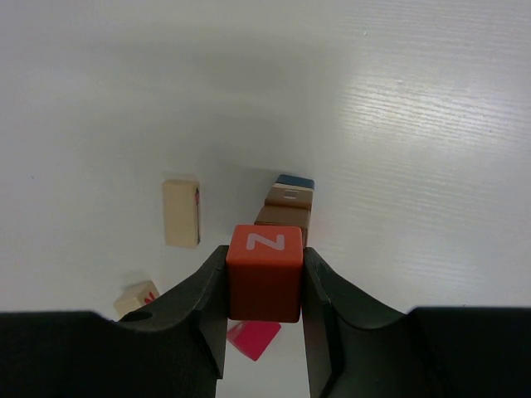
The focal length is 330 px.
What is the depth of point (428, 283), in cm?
28.6
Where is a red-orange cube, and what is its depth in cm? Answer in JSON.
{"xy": [264, 257], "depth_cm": 12.2}
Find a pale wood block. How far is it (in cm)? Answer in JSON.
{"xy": [179, 192], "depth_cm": 28.2}
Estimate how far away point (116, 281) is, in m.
0.340
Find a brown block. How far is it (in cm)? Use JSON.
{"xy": [290, 196], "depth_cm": 21.5}
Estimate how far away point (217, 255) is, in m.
0.125
